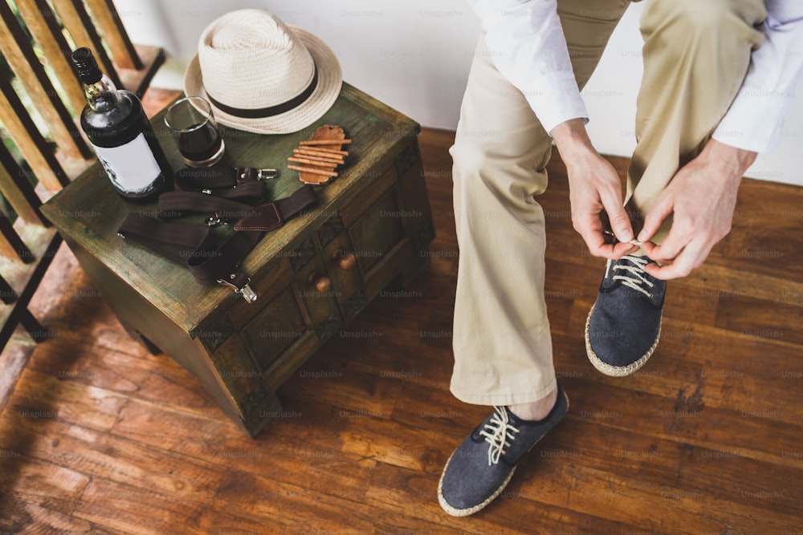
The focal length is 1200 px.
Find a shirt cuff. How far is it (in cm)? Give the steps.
Location: (754, 120)
Opposite edges: (721, 142), (788, 96)
Apparent size = sqrt((788 - 721)^2 + (142 - 96)^2) = 81 px
True size ≈ 11.5 cm
Distance = focal length * true size / apparent size = 1200 * 11.5 / 81 = 170.4 cm
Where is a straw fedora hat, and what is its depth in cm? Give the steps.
Location: (262, 73)
Opposite edges: (195, 57), (340, 91)
Apparent size = sqrt((340 - 195)^2 + (91 - 57)^2) = 149 px
True size ≈ 24.8 cm
Distance = focal length * true size / apparent size = 1200 * 24.8 / 149 = 199.7 cm
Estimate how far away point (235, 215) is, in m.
1.89
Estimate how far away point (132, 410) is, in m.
2.13
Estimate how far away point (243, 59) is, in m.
1.95
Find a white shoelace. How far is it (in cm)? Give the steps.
Location: (498, 435)
Opposite edges: (494, 464), (503, 407)
Apparent size = sqrt((503 - 494)^2 + (464 - 407)^2) = 58 px
True size ≈ 9.3 cm
Distance = focal length * true size / apparent size = 1200 * 9.3 / 58 = 192.4 cm
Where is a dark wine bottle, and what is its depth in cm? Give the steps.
Location: (120, 134)
Opposite edges: (77, 49), (152, 198)
Apparent size = sqrt((152 - 77)^2 + (198 - 49)^2) = 167 px
True size ≈ 25.8 cm
Distance = focal length * true size / apparent size = 1200 * 25.8 / 167 = 185.4 cm
